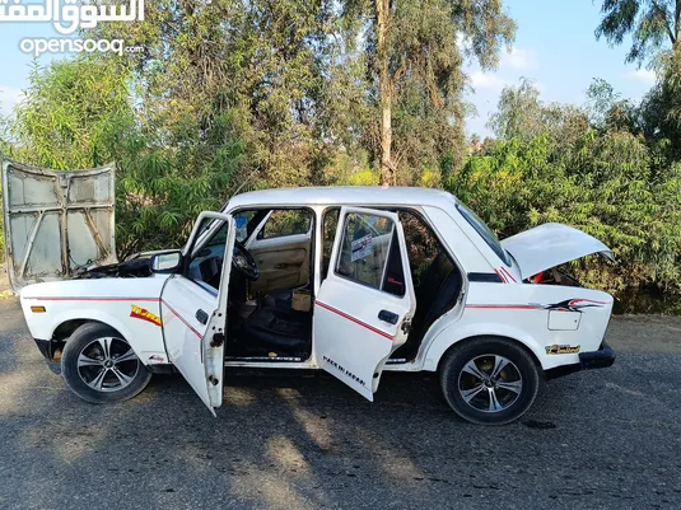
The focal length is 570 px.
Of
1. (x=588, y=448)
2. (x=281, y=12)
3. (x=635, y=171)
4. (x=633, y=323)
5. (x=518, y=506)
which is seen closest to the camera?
(x=518, y=506)

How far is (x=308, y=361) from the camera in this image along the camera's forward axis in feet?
14.1

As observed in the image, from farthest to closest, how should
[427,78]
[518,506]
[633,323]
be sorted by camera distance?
[427,78] → [633,323] → [518,506]

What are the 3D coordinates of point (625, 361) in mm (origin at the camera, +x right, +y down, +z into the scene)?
(2994, 1125, 5939)

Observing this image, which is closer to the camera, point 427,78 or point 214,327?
point 214,327

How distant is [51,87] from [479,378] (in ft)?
29.6

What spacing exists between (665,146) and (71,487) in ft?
37.0

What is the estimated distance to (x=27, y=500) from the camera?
3.30m

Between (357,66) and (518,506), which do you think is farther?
(357,66)

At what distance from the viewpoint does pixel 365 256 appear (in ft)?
13.6

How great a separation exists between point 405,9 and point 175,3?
6880mm

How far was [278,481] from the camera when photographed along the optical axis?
3.54 meters

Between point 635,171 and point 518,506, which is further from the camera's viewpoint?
point 635,171

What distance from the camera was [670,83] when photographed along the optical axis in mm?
10429

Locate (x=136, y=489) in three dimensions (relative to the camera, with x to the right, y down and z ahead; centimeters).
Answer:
(-125, 144, 343)

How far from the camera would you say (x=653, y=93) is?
11086 mm

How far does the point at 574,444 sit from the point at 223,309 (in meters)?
2.66

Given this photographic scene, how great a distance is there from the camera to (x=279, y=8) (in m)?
12.8

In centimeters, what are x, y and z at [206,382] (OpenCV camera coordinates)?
(-84, 80, 354)

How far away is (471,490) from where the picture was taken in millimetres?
3436

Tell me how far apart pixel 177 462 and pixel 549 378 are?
8.99ft

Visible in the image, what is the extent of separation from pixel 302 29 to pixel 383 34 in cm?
439

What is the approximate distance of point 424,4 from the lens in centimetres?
1690
